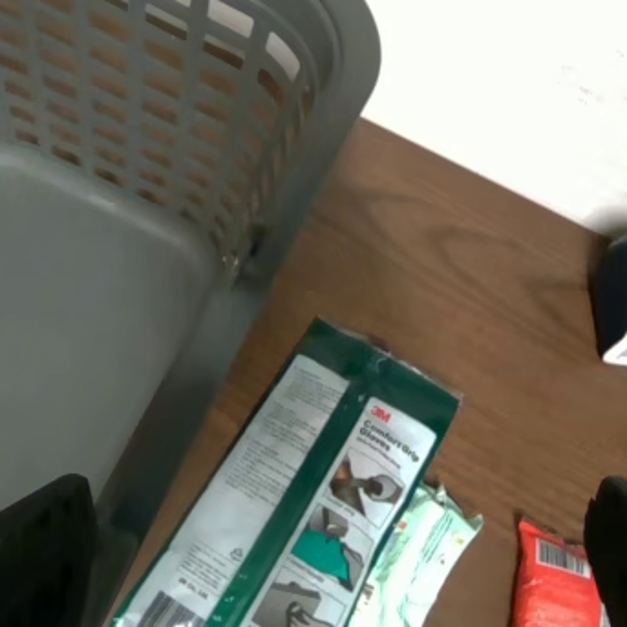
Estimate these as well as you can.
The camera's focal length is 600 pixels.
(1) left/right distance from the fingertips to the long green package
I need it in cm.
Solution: 2.2 cm left
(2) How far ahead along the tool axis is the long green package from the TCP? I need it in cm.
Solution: Approximately 25.1 cm
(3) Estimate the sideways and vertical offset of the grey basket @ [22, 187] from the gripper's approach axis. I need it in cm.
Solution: 24.0 cm left, then 5.0 cm down
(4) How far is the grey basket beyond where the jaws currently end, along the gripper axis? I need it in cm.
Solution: Approximately 37.1 cm
